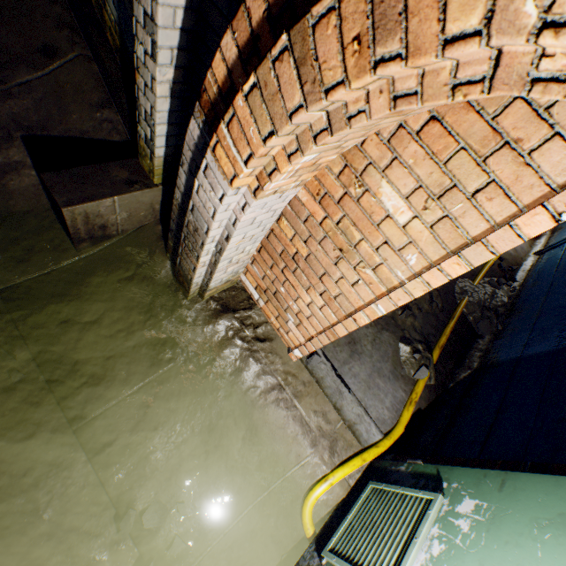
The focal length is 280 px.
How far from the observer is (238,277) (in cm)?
255

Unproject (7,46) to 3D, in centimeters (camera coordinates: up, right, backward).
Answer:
(186, -217, -222)

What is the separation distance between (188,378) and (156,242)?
126 cm

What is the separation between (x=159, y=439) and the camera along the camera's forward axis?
2.19m

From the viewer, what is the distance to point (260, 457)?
7.48 ft

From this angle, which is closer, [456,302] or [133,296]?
[133,296]

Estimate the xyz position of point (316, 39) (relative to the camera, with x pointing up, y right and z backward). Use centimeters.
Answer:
(66, 9, -77)

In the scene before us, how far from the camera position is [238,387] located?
238cm

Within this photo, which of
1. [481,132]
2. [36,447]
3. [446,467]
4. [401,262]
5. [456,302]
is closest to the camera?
[481,132]

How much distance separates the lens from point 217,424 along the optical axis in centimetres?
231

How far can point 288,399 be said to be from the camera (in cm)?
239

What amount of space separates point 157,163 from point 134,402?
187 centimetres

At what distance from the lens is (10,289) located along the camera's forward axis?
225 centimetres

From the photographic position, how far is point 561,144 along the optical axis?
34.1 inches

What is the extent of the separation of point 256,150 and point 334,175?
1.75 feet

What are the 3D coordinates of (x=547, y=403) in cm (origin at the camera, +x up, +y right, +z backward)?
(-94, 207, -221)

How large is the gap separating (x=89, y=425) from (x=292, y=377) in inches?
61.9

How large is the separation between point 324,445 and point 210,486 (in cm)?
94

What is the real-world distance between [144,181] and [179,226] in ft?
1.86

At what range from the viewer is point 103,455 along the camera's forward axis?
80.0 inches

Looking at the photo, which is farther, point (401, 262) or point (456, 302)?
point (456, 302)

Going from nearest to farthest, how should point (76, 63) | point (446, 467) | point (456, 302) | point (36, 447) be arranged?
1. point (446, 467)
2. point (36, 447)
3. point (76, 63)
4. point (456, 302)

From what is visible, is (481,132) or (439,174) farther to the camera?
(439,174)
